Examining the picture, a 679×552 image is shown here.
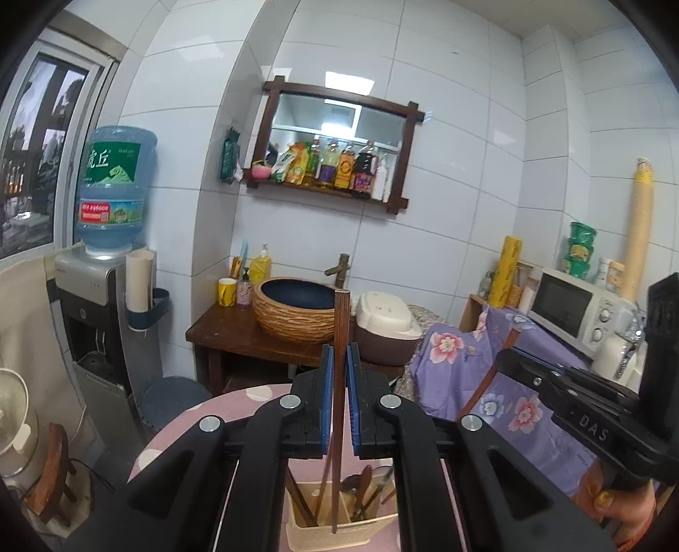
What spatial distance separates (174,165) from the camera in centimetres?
68.4

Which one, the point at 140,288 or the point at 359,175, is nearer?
the point at 140,288

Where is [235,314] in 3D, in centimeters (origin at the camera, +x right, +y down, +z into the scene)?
(-43.1, 11.9, 100.9)

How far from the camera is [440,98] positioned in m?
1.019

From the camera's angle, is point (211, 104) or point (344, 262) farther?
point (344, 262)

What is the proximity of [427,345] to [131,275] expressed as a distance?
3.323ft

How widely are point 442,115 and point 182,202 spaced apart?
125.0cm

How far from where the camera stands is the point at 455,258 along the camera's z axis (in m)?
1.269

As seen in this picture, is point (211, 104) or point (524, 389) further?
point (524, 389)

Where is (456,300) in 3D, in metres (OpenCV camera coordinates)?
(0.643, 0.082, 1.338)

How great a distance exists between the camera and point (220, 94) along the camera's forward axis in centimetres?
62.9

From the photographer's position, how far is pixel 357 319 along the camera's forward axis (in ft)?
2.882

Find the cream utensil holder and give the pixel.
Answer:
[340,533]

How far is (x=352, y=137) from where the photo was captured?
1.082 meters

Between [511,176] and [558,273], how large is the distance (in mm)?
671

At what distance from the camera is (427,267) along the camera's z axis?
1273 millimetres

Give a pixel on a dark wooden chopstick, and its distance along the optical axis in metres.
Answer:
[340,323], 0.123 metres

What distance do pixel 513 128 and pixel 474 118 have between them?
0.961ft

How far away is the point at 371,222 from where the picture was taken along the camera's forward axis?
1.191m
